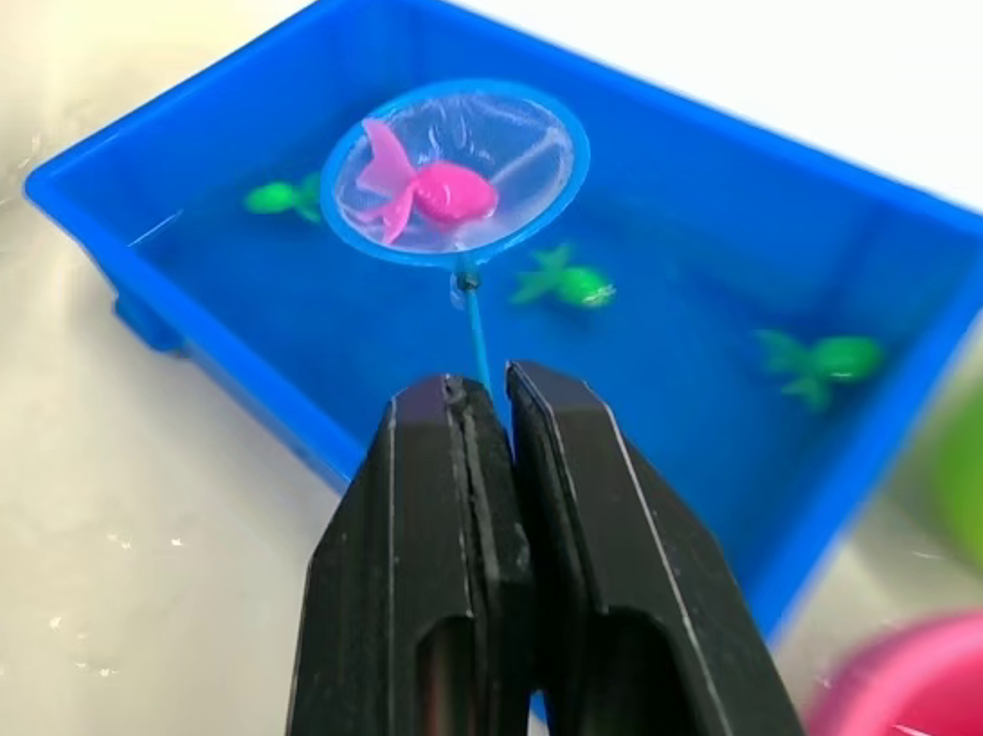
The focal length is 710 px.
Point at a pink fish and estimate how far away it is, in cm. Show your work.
Position in the image: (432, 193)
Edge pixels: (386, 243), (431, 162)
Apparent span = sqrt((431 - 386)^2 + (243 - 162)^2) = 93 px
Physical span ≈ 2.7 cm
Distance = focal length * physical span / apparent span = 710 * 2.7 / 93 = 20.6 cm
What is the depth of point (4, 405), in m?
0.30
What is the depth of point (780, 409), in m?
0.24
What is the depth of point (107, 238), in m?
0.28
